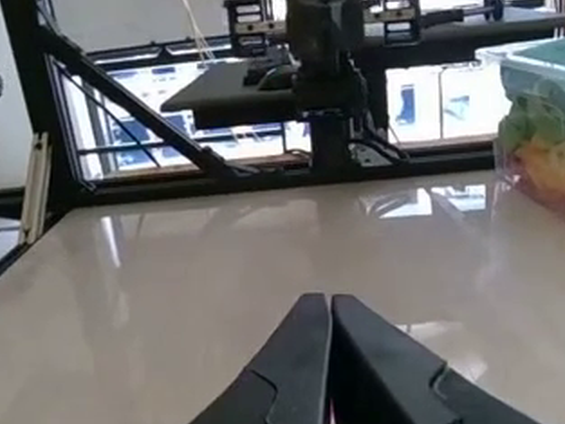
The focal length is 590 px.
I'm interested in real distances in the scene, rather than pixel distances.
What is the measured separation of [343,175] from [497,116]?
0.649 ft

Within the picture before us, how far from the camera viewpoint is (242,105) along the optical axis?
1089 mm

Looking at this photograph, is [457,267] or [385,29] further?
[385,29]

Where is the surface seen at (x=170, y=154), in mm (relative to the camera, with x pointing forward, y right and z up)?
(802, -152, 79)

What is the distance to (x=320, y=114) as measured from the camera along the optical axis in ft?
2.42

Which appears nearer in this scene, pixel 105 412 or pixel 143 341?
pixel 105 412

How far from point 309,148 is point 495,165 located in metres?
0.24

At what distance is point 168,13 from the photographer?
2.82 meters

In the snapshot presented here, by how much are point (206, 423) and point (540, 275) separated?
47.1 cm

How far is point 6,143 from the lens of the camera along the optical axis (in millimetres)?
3078

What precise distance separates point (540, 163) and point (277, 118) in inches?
22.84

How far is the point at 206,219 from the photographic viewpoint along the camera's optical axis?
69.0 cm

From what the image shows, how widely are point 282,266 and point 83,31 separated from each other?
8.636 feet

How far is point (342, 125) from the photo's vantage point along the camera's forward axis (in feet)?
2.43

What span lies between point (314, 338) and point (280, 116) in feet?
3.36

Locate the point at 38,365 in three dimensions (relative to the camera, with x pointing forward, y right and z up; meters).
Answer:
(0.432, -0.181, -0.114)

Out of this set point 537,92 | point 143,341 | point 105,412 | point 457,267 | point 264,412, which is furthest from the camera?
point 537,92

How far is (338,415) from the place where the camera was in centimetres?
9.3

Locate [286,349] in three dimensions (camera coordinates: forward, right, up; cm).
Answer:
(8.2, 0.0, -1.9)

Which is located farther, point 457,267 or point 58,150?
point 58,150

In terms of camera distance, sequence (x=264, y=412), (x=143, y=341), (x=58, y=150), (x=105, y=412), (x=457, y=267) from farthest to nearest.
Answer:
(x=58, y=150) > (x=457, y=267) > (x=143, y=341) > (x=105, y=412) > (x=264, y=412)

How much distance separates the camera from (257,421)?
62 mm

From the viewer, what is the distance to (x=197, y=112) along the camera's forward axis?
1.11 meters
